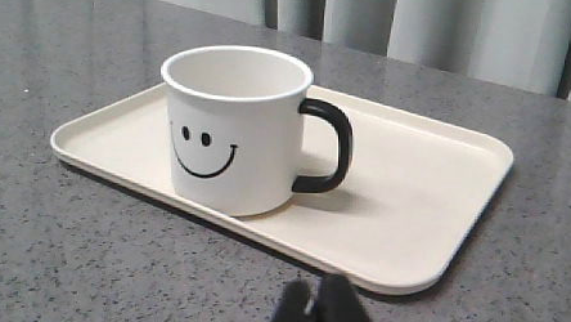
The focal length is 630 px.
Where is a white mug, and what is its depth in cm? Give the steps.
Location: (238, 103)
Endpoints: (170, 136), (348, 118)
Apparent span = sqrt((348 - 170)^2 + (136 - 118)^2) = 179 px
Actual span ≈ 11.0 cm
Depth = focal length * actual span / apparent span = 630 * 11.0 / 179 = 38.7 cm
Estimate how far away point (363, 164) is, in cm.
48.5
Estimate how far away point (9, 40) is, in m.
0.673
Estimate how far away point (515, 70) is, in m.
0.657
